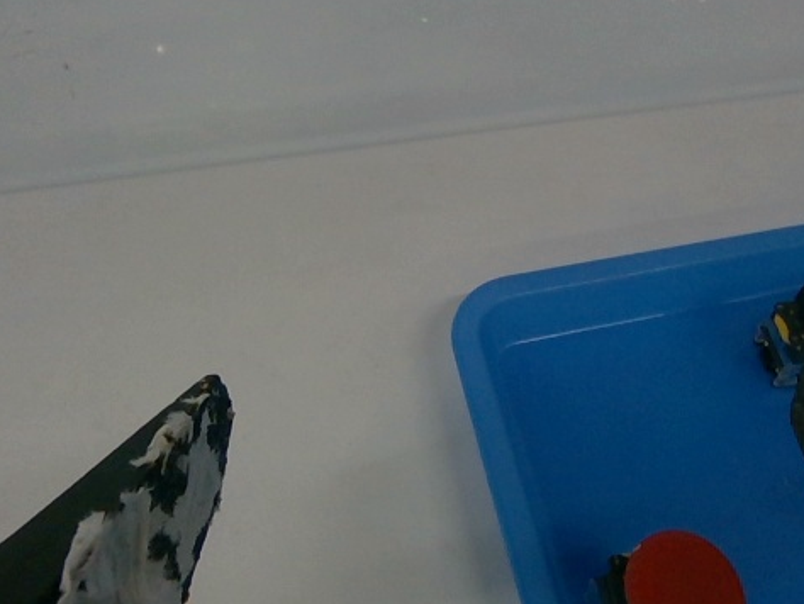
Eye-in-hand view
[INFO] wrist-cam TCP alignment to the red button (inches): right by 2 and down by 5
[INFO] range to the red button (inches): 8
